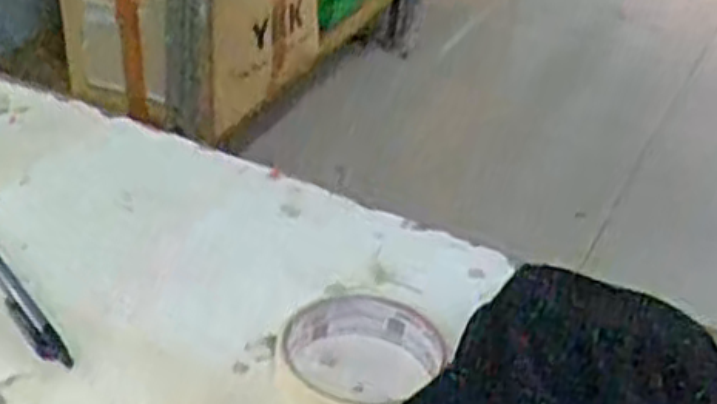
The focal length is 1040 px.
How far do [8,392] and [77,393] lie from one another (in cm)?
3.3

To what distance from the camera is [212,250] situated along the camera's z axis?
0.631m

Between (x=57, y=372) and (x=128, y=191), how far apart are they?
0.175 m

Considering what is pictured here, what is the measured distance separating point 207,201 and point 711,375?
0.308m

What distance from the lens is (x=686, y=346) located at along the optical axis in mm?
544

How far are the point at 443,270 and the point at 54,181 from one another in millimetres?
249

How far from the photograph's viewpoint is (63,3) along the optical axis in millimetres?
842

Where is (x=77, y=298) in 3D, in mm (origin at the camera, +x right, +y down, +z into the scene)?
(-156, 54, 568)

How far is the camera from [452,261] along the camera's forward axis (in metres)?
0.615

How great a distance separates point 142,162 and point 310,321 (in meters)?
0.195

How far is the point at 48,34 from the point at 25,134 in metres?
0.262

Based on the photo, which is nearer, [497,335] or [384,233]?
[497,335]

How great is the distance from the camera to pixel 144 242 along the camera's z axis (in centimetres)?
63.3

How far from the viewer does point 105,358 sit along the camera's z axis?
52.9cm

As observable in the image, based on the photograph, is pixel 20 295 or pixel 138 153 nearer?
pixel 20 295

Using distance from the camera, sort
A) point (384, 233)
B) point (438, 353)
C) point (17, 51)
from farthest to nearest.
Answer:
point (17, 51) > point (384, 233) > point (438, 353)

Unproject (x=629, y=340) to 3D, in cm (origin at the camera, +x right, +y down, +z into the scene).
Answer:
(13.6, 7.0, 53.7)

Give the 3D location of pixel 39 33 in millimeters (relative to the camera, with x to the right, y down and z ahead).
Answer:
(-288, -153, 923)

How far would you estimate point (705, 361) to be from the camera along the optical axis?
0.543 metres

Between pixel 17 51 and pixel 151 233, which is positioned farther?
pixel 17 51

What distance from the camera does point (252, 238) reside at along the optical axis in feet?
2.085

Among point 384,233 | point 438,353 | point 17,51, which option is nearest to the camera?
point 438,353

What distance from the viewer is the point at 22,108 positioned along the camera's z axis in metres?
0.706
